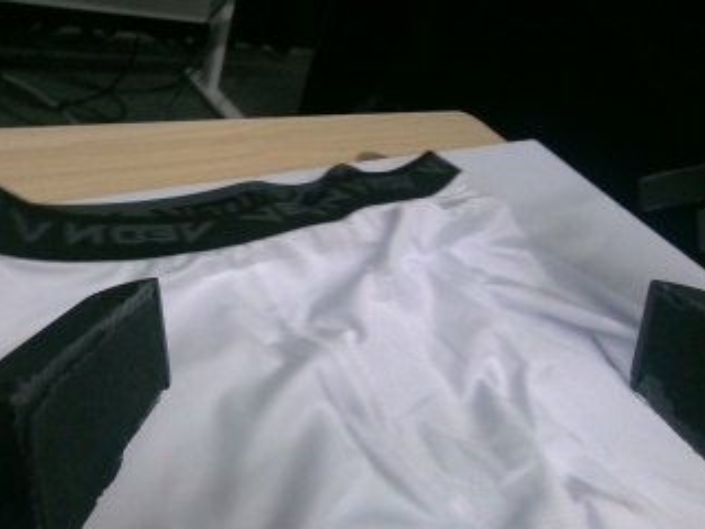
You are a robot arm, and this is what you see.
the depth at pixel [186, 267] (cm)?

23.3 cm.

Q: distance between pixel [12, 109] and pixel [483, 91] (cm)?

128.4 cm.

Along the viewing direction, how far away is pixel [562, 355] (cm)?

29.8 cm.

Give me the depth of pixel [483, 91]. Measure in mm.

1084 mm.

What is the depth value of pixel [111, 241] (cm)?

22.7 cm.

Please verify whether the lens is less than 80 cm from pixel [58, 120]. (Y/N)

N.

